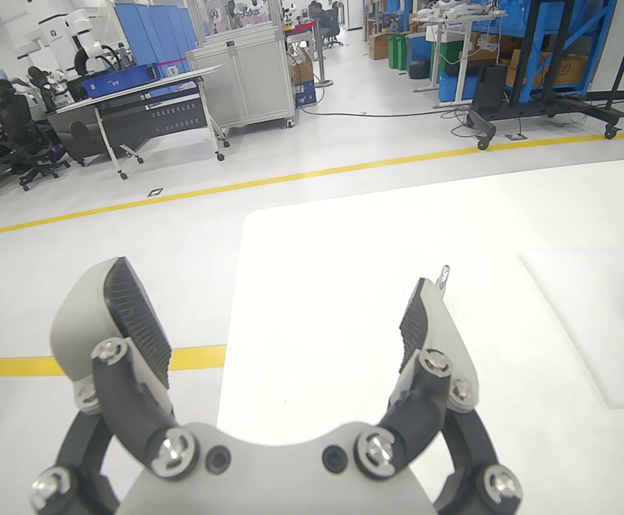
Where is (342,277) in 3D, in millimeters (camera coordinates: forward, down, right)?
(379, 27, 41)

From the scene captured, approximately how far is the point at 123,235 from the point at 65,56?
2385mm

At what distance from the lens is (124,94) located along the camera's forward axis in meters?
2.062

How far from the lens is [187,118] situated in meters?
2.401

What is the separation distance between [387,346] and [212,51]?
302.1 cm

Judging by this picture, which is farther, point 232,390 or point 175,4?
point 175,4

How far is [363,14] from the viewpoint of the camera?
6.222 m

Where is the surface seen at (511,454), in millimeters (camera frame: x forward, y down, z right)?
(224, 162, 166)

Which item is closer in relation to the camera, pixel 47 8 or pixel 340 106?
pixel 340 106

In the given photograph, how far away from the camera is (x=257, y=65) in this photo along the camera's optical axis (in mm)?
2525

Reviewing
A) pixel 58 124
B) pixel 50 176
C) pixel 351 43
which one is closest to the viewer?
pixel 58 124

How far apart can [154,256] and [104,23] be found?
5.985 metres

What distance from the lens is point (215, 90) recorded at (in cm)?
259.4

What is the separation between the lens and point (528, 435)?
9.16 inches

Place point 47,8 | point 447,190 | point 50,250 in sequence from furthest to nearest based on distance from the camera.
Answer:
point 47,8 → point 50,250 → point 447,190

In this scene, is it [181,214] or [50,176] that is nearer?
[181,214]

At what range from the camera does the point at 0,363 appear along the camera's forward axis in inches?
43.65

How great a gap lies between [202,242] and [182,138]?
6.961 feet

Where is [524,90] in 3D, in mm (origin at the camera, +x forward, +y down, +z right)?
(2344, -1362, 1741)

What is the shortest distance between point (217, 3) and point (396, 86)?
214.3 cm

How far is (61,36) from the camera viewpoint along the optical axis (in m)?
2.420

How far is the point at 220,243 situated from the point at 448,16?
265.3 centimetres

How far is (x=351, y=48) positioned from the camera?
581.4 centimetres
